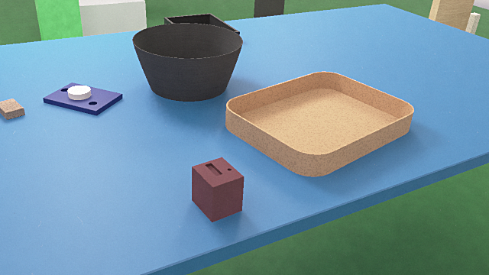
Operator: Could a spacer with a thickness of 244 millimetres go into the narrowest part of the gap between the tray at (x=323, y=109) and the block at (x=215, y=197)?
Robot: No
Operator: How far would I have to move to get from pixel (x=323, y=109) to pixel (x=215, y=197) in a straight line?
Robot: 445 millimetres
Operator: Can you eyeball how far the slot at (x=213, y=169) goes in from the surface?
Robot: 5 millimetres
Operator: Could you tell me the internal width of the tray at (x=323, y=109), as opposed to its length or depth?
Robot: 255 millimetres
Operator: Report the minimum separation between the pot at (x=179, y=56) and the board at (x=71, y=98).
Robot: 66 millimetres
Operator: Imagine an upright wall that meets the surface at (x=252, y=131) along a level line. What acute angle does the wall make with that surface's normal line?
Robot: 90 deg
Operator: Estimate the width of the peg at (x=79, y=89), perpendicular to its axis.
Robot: 47 millimetres
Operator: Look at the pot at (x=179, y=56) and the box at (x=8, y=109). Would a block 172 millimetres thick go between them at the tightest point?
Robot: Yes
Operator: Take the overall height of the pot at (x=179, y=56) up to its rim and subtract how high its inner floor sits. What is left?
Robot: 107 millimetres
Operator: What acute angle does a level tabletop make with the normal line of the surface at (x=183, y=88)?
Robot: 18 deg
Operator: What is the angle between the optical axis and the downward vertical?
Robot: 60 deg
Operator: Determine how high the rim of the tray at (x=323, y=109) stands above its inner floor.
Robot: 42 millimetres
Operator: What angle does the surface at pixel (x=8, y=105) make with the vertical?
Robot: 90 deg
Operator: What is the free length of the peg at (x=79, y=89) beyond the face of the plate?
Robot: 13 millimetres
